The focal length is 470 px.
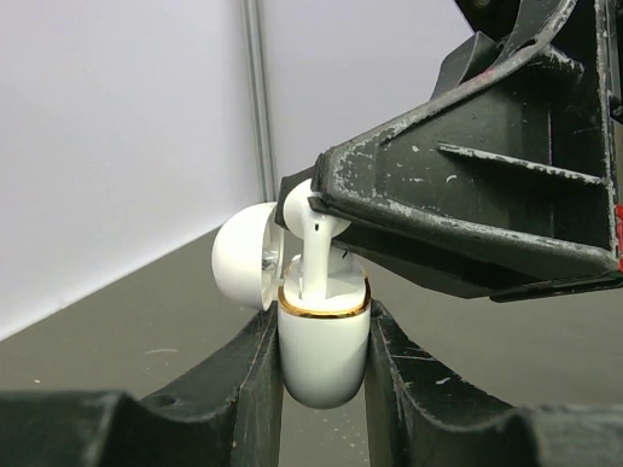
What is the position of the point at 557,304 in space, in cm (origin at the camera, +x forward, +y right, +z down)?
(61.1, 32.5, 9.4)

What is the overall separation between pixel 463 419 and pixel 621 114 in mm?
128

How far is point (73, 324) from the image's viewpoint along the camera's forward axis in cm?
63.2

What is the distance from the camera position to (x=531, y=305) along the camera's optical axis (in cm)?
61.1

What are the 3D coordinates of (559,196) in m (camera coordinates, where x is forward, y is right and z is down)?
(0.131, 0.070, -0.011)

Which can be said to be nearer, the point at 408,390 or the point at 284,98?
the point at 408,390

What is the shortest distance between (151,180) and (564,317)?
652 millimetres

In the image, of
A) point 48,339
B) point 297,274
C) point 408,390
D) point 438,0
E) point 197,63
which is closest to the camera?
point 408,390

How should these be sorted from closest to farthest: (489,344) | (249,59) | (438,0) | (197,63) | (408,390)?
1. (408,390)
2. (489,344)
3. (438,0)
4. (197,63)
5. (249,59)

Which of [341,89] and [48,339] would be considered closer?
[48,339]

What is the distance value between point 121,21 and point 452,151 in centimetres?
71.7

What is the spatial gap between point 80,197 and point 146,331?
0.234m

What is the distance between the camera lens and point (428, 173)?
117 mm

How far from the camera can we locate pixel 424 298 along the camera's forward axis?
0.640 m

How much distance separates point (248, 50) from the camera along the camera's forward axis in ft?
3.030

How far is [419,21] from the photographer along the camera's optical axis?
747 mm

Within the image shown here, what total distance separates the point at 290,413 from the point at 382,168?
1.324 feet

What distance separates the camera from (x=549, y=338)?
1.795ft

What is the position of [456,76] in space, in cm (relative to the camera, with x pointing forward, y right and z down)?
(17.7, 5.5, -5.9)

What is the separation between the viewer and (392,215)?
10.8 cm

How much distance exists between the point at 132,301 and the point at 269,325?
618mm

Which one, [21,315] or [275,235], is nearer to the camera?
[275,235]

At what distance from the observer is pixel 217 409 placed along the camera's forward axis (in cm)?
6.8
